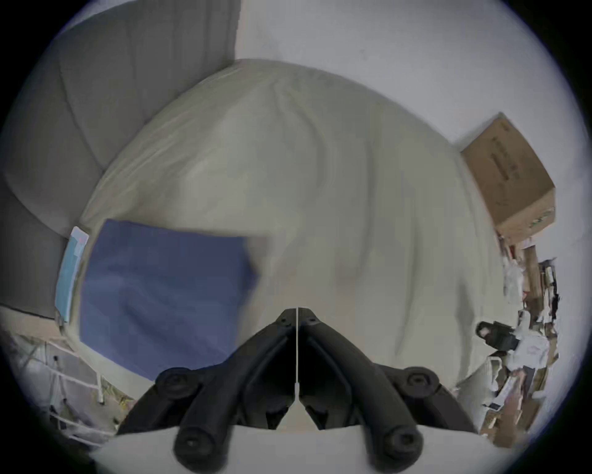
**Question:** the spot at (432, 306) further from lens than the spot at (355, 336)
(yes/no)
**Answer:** Yes.

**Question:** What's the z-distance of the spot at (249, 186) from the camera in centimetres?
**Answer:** About 25.6 cm.

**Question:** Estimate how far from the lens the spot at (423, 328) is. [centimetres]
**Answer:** About 24.1 cm.

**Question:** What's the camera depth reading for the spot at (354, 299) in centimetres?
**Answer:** About 23.0 cm.

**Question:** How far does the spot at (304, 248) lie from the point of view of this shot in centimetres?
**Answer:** About 24.0 cm.

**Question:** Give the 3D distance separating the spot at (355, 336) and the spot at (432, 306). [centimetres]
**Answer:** About 19.9 cm.

